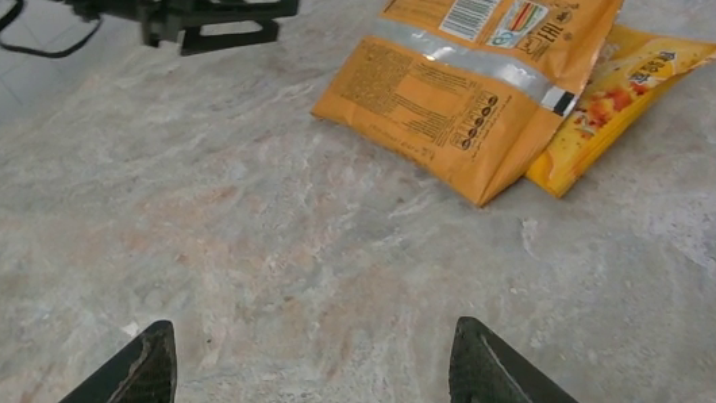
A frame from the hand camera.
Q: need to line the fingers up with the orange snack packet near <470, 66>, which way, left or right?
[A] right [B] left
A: A
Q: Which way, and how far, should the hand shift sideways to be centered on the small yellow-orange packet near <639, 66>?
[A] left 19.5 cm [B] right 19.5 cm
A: B
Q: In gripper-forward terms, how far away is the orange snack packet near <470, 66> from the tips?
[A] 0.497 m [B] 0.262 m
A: B
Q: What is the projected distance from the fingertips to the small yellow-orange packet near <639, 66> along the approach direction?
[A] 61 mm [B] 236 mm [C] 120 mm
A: B
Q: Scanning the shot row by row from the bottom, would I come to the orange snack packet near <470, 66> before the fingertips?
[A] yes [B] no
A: B
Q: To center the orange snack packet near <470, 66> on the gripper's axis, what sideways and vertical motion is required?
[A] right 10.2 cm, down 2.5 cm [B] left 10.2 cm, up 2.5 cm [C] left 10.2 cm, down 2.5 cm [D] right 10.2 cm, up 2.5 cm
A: A
